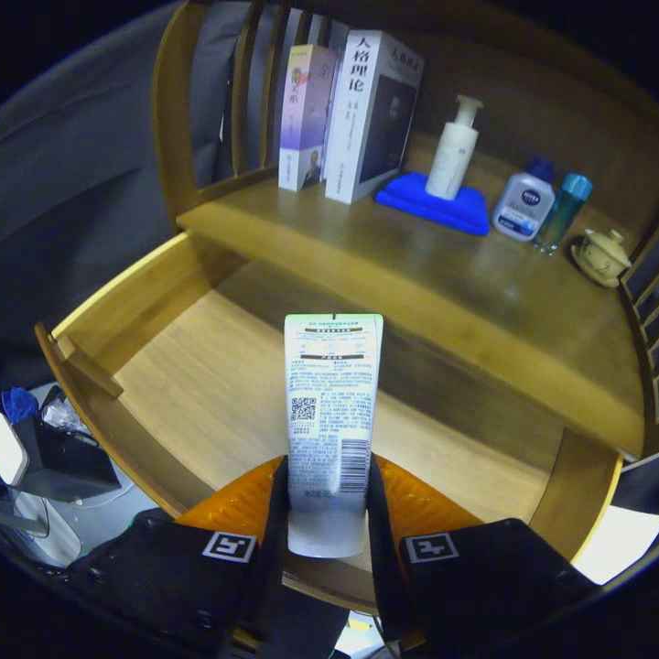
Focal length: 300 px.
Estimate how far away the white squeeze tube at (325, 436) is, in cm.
12.4
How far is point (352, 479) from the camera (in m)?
0.115
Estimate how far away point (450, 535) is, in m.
0.062
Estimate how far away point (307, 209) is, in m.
0.293
